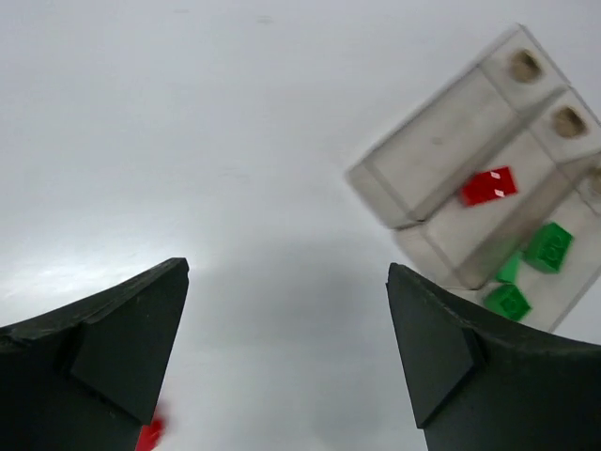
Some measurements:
- Scanning the photo from top to bottom, which of the red lego at (495, 183) or the lime brick at (546, 253) would you reach first?
- The red lego
- To get the lime brick at (546, 253) closer to the gripper, should someone slide it left or right in the camera image?
- Left
- On a round trip from its current spot to the lime brick at (546, 253) and back, does the gripper's return leg head left in the camera view?
- Yes
